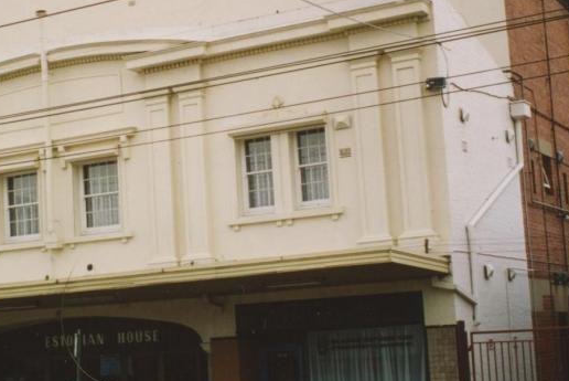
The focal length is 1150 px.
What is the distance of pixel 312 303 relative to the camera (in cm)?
2145

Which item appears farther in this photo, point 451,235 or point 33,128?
point 33,128

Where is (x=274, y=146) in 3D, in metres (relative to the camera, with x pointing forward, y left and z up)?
(22.10, 0.20, 0.85)

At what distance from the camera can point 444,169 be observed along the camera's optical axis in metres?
20.7

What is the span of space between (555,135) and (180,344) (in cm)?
1075

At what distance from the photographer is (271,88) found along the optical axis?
874 inches

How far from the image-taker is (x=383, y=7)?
21.0 meters

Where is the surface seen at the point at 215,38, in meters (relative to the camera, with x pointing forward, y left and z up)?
(23.06, 1.38, 3.06)

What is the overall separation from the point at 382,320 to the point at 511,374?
3.16 meters

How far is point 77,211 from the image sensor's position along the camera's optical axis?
24149 millimetres

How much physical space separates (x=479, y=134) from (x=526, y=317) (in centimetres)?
424

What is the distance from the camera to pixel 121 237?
2332 centimetres

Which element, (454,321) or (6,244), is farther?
(6,244)

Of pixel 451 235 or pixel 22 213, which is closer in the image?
pixel 451 235

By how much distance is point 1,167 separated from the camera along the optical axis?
25.0 meters

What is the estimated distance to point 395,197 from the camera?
20978 mm

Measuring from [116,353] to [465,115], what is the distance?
8748 mm

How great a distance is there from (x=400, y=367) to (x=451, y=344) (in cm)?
116

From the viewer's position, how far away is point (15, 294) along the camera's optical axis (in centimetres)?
2215

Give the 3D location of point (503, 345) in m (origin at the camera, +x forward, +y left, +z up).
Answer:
(22.72, -4.22, -2.99)

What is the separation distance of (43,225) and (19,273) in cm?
123
